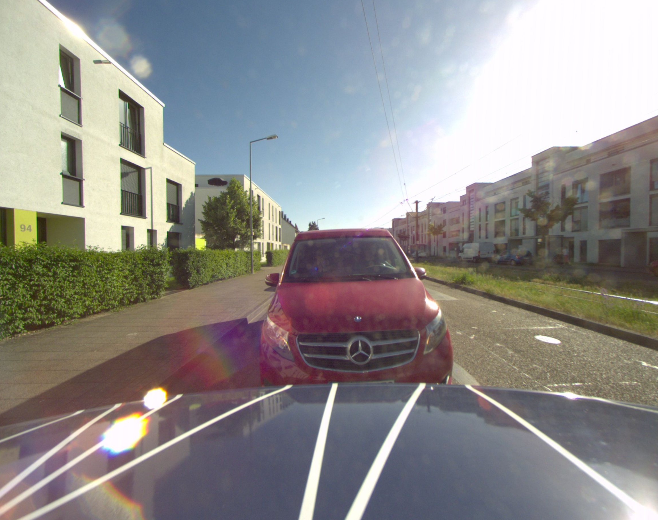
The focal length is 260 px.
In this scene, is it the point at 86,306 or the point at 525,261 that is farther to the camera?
the point at 525,261

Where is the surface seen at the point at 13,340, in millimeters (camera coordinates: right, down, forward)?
(-5257, 1334, 4502)

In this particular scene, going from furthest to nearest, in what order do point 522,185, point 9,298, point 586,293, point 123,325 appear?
point 522,185 > point 586,293 > point 123,325 > point 9,298

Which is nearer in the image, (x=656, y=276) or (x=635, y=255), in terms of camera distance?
(x=656, y=276)

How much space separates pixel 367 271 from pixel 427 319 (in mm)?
1685

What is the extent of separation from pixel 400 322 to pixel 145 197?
557 inches

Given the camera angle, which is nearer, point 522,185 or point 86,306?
point 86,306

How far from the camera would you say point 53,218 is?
8.50 m

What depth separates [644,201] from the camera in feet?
66.4

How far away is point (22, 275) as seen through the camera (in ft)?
14.6

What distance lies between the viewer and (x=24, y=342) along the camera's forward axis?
471cm

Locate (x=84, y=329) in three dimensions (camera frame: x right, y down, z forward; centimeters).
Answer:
(-491, 138, 538)

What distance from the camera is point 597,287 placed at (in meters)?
9.81

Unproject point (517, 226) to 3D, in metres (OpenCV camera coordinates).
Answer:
(25.86, -4.64, 34.69)

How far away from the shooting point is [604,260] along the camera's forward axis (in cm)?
2361

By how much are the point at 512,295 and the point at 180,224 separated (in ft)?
53.9

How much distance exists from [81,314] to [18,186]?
5.02 metres

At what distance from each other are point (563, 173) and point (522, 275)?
842 inches

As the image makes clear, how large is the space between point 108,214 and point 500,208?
150 ft

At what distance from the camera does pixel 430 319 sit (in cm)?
251

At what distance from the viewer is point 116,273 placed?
6341 millimetres

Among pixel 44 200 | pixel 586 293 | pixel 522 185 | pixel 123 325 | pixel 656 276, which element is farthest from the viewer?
pixel 522 185

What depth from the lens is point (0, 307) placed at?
4211 mm
